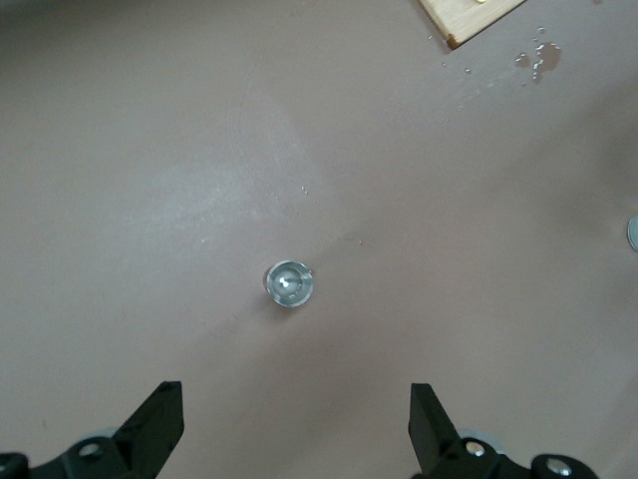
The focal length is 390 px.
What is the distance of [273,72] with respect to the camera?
1.730 feet

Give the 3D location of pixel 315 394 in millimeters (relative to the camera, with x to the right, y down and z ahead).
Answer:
(-10, 202, 516)

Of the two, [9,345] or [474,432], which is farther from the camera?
[474,432]

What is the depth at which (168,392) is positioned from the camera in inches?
5.44

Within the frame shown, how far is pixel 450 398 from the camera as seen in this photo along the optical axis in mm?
561

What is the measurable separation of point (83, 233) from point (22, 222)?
66mm

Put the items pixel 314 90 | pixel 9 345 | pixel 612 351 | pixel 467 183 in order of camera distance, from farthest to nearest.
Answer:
pixel 612 351, pixel 467 183, pixel 314 90, pixel 9 345

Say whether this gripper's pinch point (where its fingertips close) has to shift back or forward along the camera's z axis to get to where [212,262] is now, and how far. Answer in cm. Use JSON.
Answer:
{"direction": "forward", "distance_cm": 33.1}

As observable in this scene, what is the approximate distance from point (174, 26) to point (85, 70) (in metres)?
0.12

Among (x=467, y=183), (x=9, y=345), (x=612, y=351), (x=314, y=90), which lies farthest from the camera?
(x=612, y=351)

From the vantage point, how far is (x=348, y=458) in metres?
0.52

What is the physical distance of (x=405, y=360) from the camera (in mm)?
548

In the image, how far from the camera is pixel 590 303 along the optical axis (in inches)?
24.71

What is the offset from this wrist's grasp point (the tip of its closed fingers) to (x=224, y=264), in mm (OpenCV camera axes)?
(-116, -35, 334)

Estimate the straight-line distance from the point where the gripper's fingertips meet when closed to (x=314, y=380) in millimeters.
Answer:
372

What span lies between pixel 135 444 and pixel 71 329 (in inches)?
16.49

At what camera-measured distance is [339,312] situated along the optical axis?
1.739ft

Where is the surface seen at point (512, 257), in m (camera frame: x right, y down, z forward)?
(0.296, 0.022, 0.599)

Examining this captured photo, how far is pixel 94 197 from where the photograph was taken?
1.532 feet

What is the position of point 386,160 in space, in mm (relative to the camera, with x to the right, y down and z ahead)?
(92, -121, 558)

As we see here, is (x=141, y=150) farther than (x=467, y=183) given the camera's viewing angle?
No

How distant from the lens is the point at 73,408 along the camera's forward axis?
44.9 cm

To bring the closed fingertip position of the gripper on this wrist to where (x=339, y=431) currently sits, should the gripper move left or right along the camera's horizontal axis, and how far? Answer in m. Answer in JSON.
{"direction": "right", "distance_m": 0.033}

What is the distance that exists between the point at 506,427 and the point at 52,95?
2.518 ft

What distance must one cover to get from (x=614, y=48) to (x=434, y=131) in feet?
1.28

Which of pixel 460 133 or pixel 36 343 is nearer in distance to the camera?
pixel 36 343

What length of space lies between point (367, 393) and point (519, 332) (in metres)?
0.26
